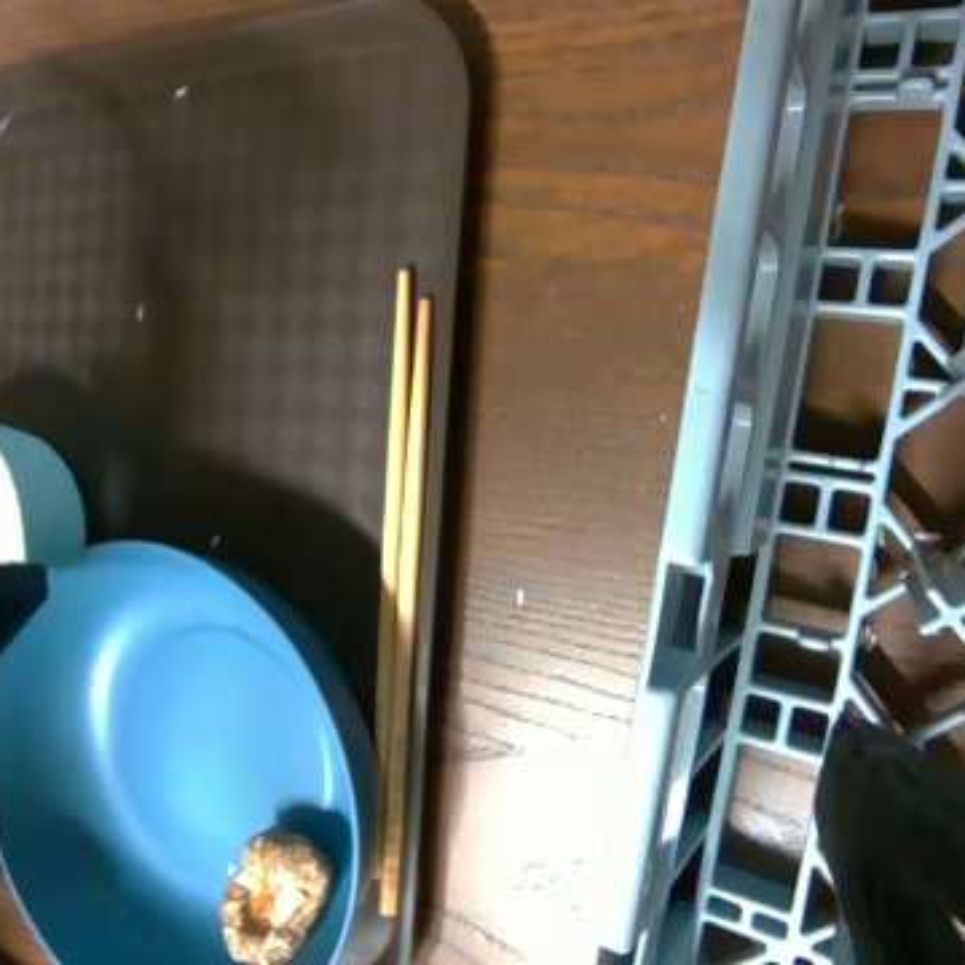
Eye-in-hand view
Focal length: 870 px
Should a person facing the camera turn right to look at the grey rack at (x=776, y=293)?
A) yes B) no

B) no

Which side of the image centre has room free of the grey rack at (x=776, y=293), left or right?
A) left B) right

A) left

